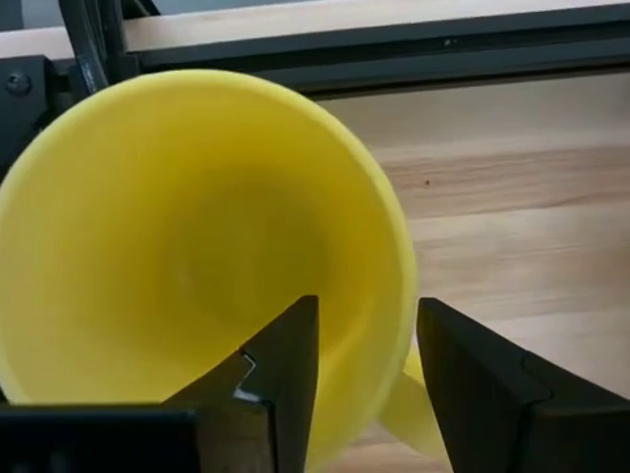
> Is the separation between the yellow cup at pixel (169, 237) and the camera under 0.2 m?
yes
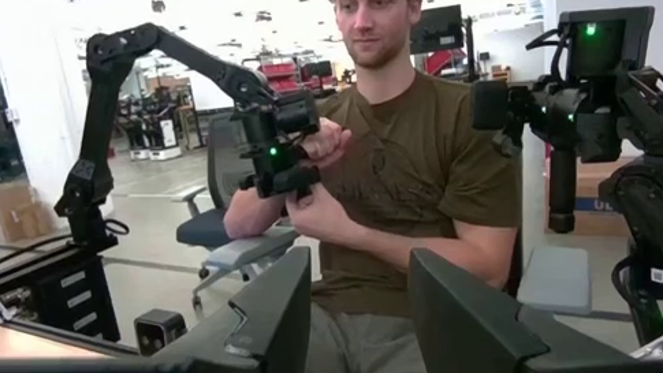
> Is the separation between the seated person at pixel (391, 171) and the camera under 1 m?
yes
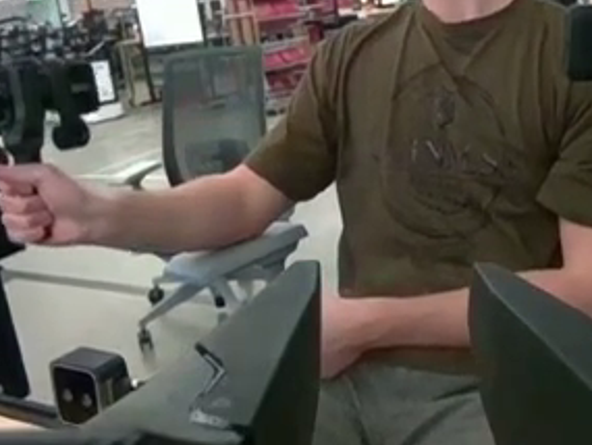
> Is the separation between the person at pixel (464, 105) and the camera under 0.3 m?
no
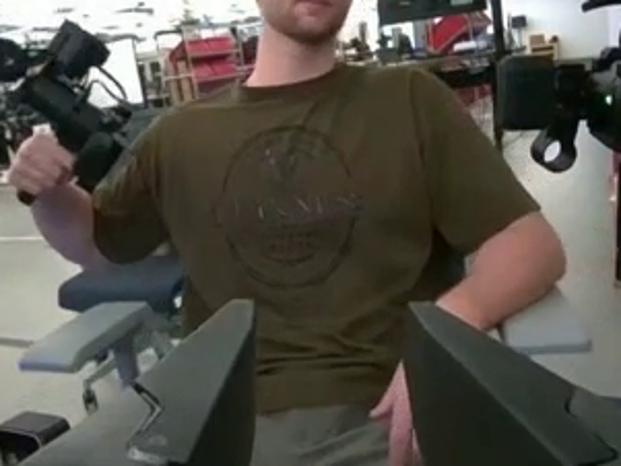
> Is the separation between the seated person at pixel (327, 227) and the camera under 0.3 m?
no
